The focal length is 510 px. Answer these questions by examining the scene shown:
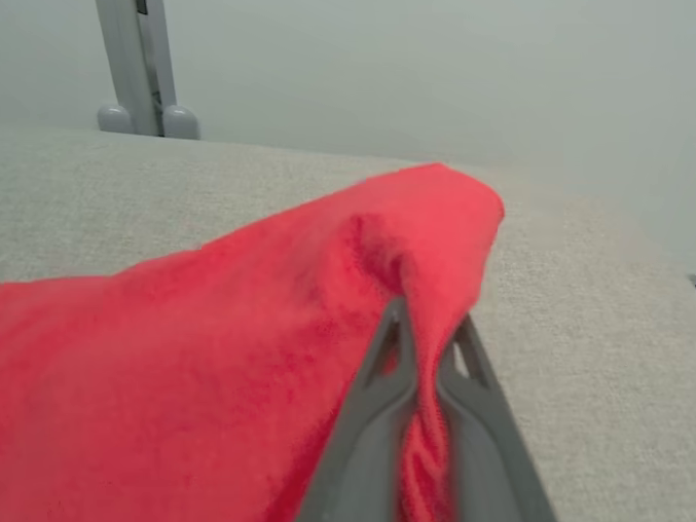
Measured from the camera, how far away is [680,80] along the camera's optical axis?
589 mm

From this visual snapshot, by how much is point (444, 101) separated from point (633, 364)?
472 millimetres

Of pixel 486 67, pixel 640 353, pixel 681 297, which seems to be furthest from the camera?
pixel 486 67

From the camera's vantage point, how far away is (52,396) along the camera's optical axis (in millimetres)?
164

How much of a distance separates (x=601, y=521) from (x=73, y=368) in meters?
0.189

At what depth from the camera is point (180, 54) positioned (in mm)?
611

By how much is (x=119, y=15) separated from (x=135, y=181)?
372mm

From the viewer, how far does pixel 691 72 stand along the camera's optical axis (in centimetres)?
58.2

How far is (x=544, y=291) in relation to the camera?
0.870 ft

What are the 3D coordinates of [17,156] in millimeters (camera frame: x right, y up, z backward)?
(-183, 58, -310)

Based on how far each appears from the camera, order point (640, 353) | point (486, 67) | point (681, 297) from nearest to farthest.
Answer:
point (640, 353)
point (681, 297)
point (486, 67)

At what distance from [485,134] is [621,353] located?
1.552ft

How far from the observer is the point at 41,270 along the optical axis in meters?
0.236

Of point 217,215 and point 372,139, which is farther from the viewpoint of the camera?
point 372,139

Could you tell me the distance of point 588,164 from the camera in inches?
26.37

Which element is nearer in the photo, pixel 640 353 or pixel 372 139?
pixel 640 353

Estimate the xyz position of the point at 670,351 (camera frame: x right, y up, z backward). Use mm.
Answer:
(167, -47, -236)

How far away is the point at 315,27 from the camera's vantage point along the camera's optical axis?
582 millimetres

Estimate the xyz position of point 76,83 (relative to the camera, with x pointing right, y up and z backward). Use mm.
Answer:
(-303, 200, -623)

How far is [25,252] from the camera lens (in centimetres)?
24.4

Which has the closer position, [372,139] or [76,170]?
[76,170]

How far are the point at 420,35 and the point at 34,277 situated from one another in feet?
1.602

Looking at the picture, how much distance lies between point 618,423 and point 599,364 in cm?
3.4
